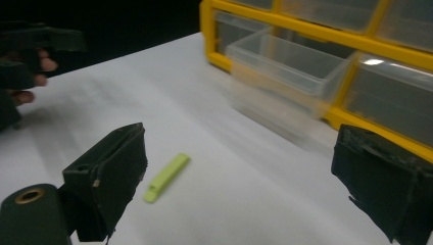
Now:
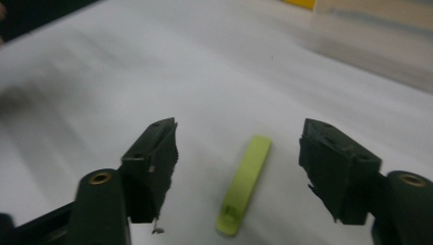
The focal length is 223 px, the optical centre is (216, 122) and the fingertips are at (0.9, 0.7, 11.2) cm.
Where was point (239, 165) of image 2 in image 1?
[164, 166]
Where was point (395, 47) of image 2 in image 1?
[282, 113]
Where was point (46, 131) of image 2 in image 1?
[57, 137]
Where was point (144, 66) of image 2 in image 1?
[129, 106]
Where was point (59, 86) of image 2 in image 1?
[72, 111]
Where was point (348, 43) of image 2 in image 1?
[258, 106]
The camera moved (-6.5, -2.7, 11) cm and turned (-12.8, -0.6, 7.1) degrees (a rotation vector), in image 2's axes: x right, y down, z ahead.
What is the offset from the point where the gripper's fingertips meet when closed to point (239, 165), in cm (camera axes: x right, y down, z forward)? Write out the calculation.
In image 1: (164, 166)
Lens distortion: small
Corrected for the turn = (164, 166) rotated by (12.8, 0.6, -7.1) degrees = (170, 121)
Parallax in x = 170 - 239 = -69 px
Pixels from centre = 170 - 216 = -46 px
Depth = (focal length × move right - pixels from centre × move ahead) / parallax = (223 × (-6.5) - (-46) × 11) / (-69) = (-1449.5 - (-506)) / (-69) = -943.5 / (-69) = 13.7 cm
Right of the camera = (x - centre x) × depth / focal length = (239 - 216) × 13.7 / 223 = 1.4 cm
Down from the camera = (y - centre y) × depth / focal length = (165 - 122) × 13.7 / 223 = 2.6 cm
Offset = (right, down, depth) - fingertips = (1.4, 2.6, 13.7) - (0.9, 0.7, 11.2) = (0.5, 1.9, 2.5) cm
Between the fingers? no
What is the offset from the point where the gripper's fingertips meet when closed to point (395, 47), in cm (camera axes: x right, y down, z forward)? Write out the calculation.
In image 1: (282, 113)
Lens distortion: small
Corrected for the turn = (282, 113) rotated by (12.8, 0.6, -7.1) degrees = (282, 53)
Parallax in x = 282 - 395 = -113 px
Pixels from centre = 282 - 216 = 66 px
Depth = (focal length × move right - pixels from centre × move ahead) / parallax = (223 × (-6.5) - 66 × 11) / (-113) = (-1449.5 - 726) / (-113) = -2175.5 / (-113) = 19.3 cm
Right of the camera ≈ 15.7 cm
Down from the camera ≈ -6.6 cm
Offset = (right, down, depth) - fingertips = (15.7, -6.6, 19.3) - (0.9, 0.7, 11.2) = (14.8, -7.3, 8.1) cm
Between the fingers? no
